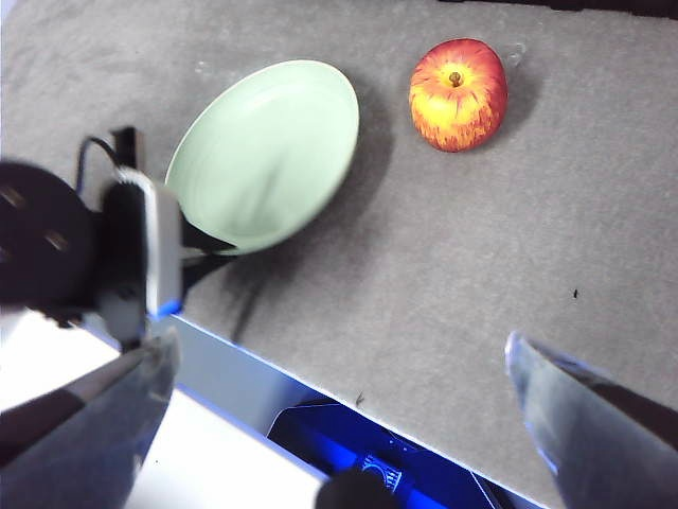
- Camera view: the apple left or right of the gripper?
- Right, judging by the image.
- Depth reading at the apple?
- Approximately 32.0 centimetres.
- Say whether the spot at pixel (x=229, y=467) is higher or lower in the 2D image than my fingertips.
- The spot at pixel (x=229, y=467) is lower in the 2D image.
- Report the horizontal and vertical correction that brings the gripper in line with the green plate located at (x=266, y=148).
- Shift it 7.6 centimetres left and 0.1 centimetres up.
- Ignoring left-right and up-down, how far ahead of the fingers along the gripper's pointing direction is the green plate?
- 34.1 centimetres.
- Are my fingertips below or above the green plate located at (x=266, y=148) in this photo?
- The fingertips appear below the green plate located at (x=266, y=148) in the photo.
